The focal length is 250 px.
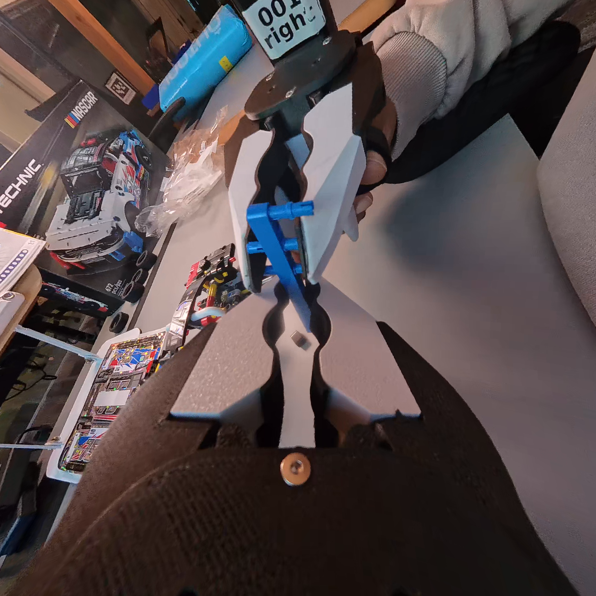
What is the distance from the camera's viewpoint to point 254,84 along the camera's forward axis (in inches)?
23.58

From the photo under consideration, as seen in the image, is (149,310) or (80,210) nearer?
(149,310)

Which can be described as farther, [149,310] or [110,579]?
[149,310]

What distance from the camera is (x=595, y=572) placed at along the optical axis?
0.320 feet

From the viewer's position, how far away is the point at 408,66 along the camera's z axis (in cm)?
17.0

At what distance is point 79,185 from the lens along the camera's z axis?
0.50 meters

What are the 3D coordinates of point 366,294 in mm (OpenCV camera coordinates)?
(58, -3, 212)

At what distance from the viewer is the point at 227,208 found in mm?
463

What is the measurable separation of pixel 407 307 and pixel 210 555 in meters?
0.18

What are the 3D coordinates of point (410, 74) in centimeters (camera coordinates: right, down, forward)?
(7.7, -15.3, 17.1)

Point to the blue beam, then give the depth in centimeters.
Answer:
[280, 258], 10.4 centimeters

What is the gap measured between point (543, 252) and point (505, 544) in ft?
0.58

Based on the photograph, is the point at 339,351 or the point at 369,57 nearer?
the point at 339,351

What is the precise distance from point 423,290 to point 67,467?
51.5 cm

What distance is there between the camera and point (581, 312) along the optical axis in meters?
0.13

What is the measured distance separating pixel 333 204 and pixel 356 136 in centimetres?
3.2

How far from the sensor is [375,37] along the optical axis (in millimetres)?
187

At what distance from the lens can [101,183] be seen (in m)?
0.53
